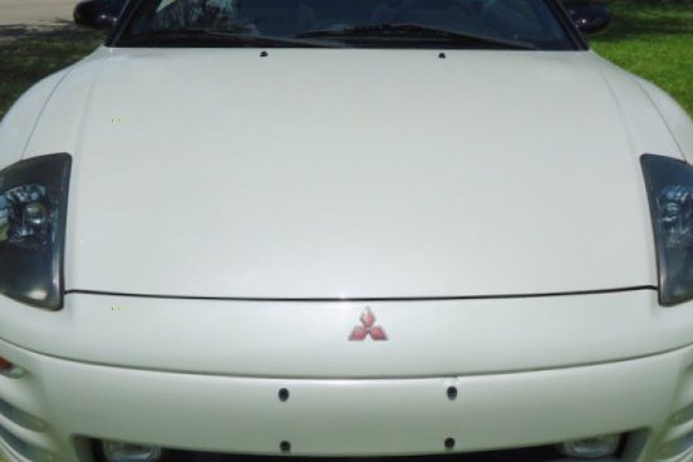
> The mitsubishi eclipse spyder @ x=345, y=251 to the car hood @ x=348, y=175, how far? I need it in centimetres. Digits only.
24
> the front bumper @ x=349, y=413 further than 100 centimetres from cam
yes
> What's the distance between the tinted headlight lens @ x=689, y=229 and the front bumper @ x=349, y=413? I need it in centimetres. Digits only.
89
> i need the depth for the mitsubishi eclipse spyder @ x=345, y=251
I need it in centimetres. Digits only.
193
